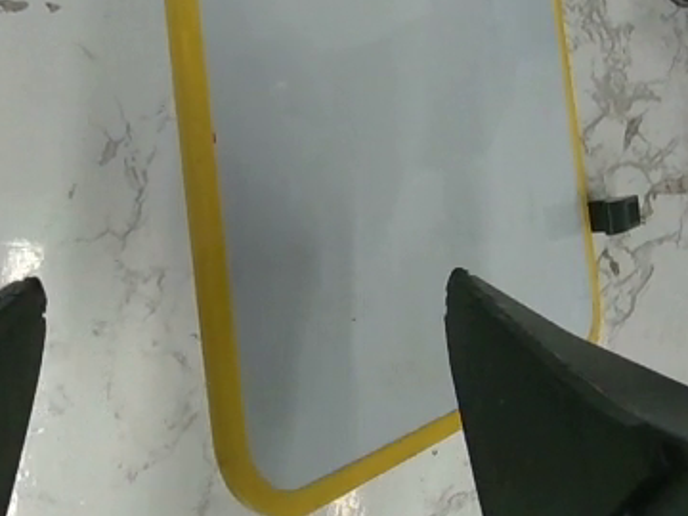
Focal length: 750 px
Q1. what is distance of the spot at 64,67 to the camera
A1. I'd say 11.0 inches.

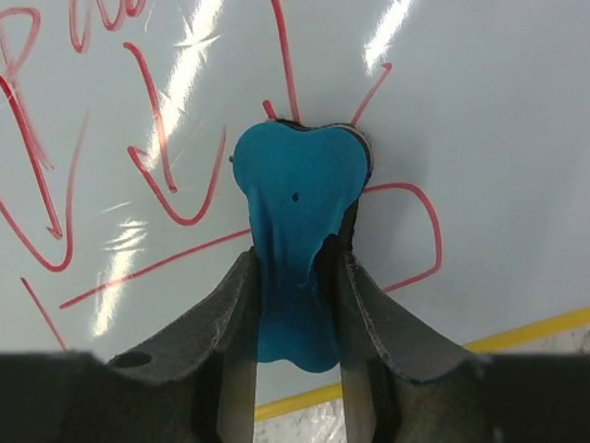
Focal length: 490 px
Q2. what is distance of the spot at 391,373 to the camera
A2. I'd say 2.6 inches.

